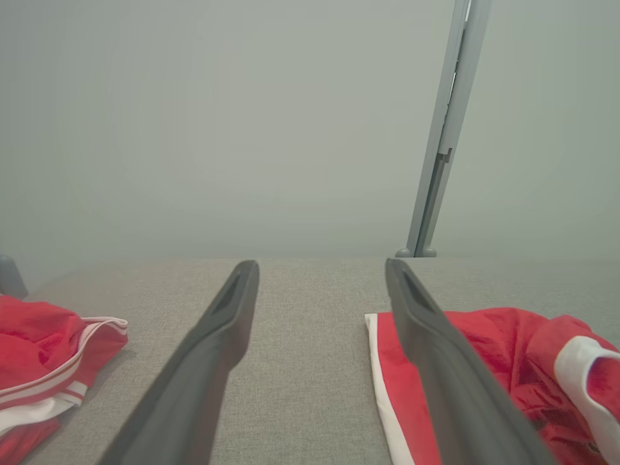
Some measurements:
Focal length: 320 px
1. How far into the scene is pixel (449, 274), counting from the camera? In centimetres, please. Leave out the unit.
47.0
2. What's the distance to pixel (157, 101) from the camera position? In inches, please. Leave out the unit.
25.1
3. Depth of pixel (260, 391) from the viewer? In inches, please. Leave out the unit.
10.8
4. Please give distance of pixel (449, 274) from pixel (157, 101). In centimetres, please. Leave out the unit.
62.0
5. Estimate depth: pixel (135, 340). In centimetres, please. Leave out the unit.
32.8
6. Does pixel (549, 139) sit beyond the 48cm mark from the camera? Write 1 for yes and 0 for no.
1
